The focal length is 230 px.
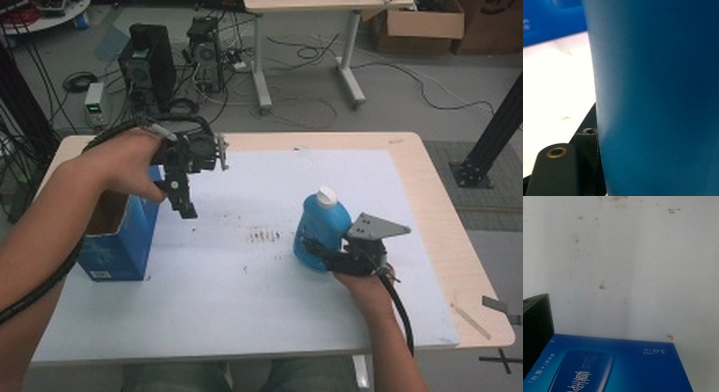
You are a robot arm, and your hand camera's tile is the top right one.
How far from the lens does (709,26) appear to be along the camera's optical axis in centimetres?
3.8

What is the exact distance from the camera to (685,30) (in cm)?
4.0

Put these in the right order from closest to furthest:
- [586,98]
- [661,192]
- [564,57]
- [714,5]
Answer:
[714,5]
[661,192]
[586,98]
[564,57]

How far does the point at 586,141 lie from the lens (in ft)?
0.283

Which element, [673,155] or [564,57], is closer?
[673,155]

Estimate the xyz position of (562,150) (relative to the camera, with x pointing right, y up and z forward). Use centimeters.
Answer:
(-1.9, -1.7, 7.8)

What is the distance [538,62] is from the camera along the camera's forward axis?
0.331 metres

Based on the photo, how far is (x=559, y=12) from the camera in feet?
1.208

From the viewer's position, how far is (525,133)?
0.715 feet

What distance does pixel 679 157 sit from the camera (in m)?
0.055

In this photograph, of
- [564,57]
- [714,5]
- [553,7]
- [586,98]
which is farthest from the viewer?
[553,7]

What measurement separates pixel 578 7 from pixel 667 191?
0.372 meters

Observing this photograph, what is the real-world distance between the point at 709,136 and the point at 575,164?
0.041m

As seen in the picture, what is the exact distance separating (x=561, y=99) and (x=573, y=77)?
1.74 inches

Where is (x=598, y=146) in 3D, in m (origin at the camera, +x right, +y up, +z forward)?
(-0.008, -0.018, 0.084)

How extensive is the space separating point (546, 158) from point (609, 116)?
2.7cm

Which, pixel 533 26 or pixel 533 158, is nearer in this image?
pixel 533 158

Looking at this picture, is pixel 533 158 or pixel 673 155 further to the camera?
pixel 533 158

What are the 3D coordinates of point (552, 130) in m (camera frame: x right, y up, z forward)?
(-0.062, -0.030, 0.217)

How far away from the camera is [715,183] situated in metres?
0.058

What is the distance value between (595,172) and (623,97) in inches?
1.47

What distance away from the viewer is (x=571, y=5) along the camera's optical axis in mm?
372

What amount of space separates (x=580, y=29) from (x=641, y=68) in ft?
1.240
